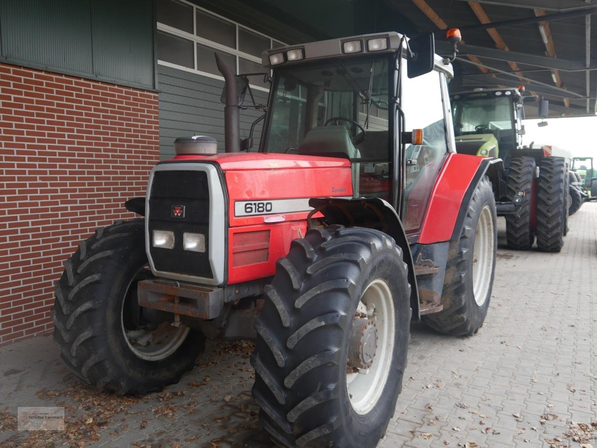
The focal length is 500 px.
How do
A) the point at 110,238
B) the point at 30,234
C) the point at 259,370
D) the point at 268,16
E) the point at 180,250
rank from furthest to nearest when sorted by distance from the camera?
the point at 268,16 → the point at 30,234 → the point at 110,238 → the point at 180,250 → the point at 259,370

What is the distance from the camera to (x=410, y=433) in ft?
9.73

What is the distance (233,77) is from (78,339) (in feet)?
7.36

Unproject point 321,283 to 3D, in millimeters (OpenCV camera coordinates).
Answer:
(110, 286, 2412)

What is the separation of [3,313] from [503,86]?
1588 centimetres

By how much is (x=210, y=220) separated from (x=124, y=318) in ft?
3.83

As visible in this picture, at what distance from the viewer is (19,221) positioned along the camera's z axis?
15.0 feet

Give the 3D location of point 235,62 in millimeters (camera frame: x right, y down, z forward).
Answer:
(-960, -2472, 7621)

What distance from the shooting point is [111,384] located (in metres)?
3.15

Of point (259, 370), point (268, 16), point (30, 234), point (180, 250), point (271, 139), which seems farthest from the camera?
point (268, 16)

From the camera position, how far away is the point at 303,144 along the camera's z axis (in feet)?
12.2

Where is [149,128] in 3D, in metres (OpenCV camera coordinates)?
(-1.75, -1.13, 5.86)

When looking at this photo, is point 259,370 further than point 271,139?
No

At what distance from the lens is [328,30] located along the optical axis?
10016 millimetres

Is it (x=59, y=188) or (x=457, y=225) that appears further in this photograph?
(x=59, y=188)

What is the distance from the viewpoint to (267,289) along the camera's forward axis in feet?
8.01

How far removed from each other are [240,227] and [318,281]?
24.1 inches

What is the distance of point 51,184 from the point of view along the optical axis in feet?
15.8

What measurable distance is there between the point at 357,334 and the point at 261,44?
663 cm

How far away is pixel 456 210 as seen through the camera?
4176 mm

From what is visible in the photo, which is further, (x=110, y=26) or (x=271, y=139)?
(x=110, y=26)

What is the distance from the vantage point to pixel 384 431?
109 inches

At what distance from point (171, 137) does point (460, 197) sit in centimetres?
380
